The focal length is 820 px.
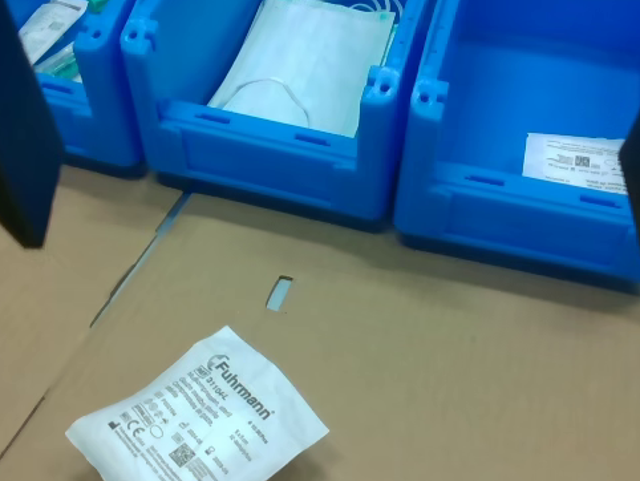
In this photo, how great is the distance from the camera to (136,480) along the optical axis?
12.96 inches

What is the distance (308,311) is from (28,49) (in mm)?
283

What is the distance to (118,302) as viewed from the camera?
17.20 inches

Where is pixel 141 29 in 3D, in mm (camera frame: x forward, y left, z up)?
(432, 94, 111)

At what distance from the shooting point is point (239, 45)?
583 mm

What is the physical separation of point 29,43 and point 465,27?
0.31m

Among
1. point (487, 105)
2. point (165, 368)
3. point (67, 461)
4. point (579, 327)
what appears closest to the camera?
point (67, 461)

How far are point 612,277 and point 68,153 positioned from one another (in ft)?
1.10

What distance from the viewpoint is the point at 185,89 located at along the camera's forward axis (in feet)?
1.63

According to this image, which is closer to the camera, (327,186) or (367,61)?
(327,186)

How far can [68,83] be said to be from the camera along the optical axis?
0.48 metres

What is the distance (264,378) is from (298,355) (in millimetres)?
55

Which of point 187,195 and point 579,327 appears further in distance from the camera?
point 187,195

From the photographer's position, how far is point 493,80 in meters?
0.58

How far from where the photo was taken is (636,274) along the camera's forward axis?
447mm

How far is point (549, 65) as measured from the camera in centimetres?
58.8

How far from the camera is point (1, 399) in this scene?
38.6 centimetres

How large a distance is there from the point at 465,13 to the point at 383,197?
0.20 metres

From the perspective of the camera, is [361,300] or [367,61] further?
[367,61]

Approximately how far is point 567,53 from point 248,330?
327 mm

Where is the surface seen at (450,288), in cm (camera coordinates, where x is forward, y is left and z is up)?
(46.1, -7.3, -2.7)

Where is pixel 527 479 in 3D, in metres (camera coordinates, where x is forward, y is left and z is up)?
(0.371, -0.093, -0.107)

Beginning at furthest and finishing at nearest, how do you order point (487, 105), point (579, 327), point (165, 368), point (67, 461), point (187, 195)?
point (487, 105) → point (187, 195) → point (579, 327) → point (165, 368) → point (67, 461)
